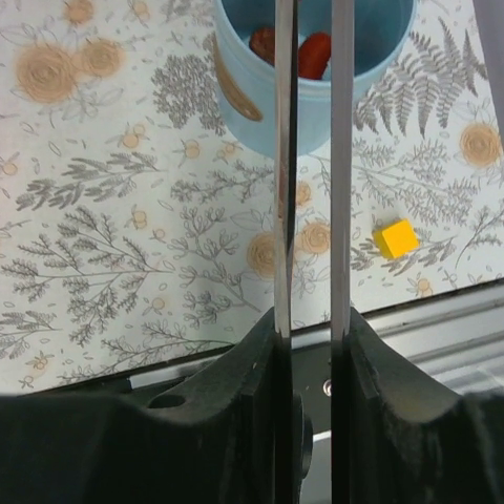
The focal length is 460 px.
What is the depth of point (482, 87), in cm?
41.4
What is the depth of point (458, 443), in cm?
4.1
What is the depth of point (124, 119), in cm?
35.3
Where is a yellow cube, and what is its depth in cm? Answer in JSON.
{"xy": [397, 238], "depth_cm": 37.1}
